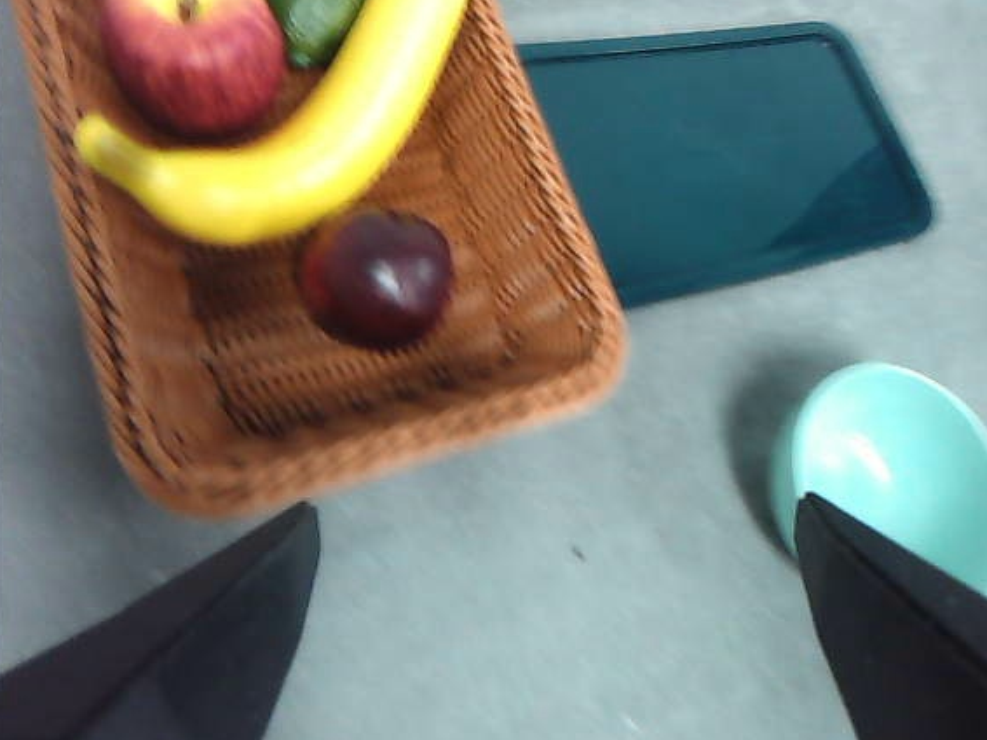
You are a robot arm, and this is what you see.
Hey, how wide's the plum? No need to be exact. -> about 6 cm
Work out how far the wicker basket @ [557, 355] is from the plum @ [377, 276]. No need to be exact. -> about 9 cm
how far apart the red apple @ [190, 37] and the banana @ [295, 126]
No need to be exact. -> about 5 cm
